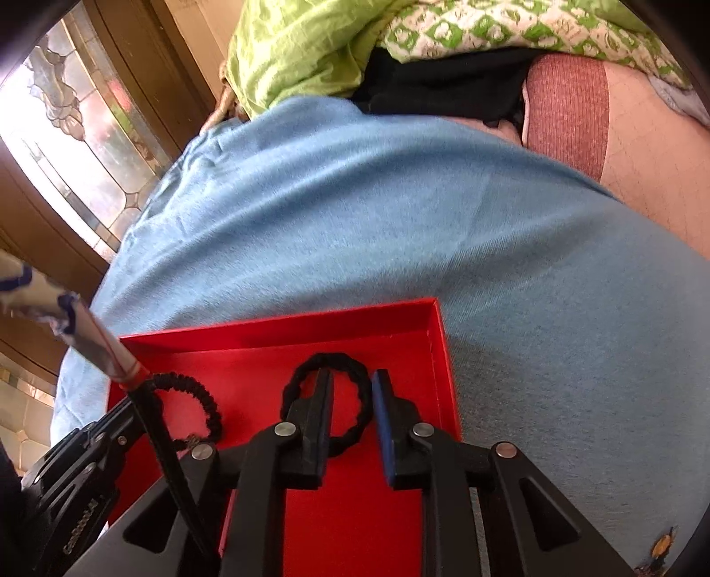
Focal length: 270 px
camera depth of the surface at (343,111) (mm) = 283
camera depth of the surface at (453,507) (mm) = 48
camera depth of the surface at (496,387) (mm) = 137
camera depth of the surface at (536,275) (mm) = 164
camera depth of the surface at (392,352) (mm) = 155
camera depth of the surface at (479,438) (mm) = 125
